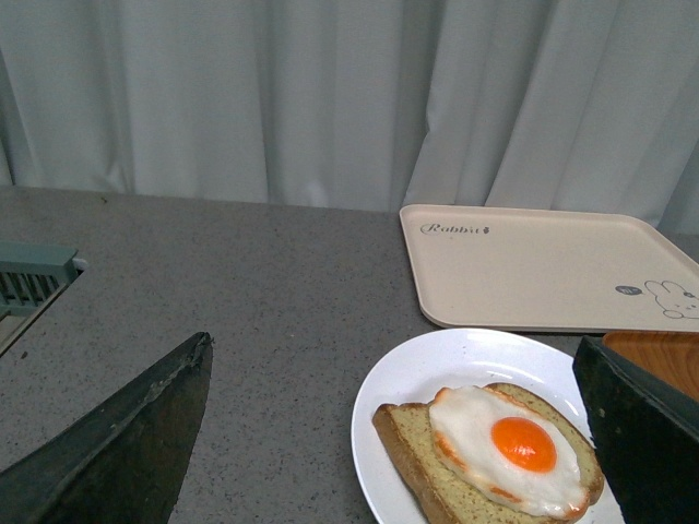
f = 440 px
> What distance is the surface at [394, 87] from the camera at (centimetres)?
Around 56.2cm.
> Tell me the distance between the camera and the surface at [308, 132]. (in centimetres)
Roughly 60.3cm.
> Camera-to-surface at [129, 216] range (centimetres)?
61.8cm.
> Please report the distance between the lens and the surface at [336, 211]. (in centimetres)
The camera is 66.4cm from the surface at [336, 211].
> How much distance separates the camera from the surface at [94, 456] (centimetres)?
About 6.2cm from the camera.
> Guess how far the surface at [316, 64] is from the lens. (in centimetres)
I'd estimate 55.2cm.
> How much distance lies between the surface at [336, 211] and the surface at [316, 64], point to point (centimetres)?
I'd say 20.7cm.
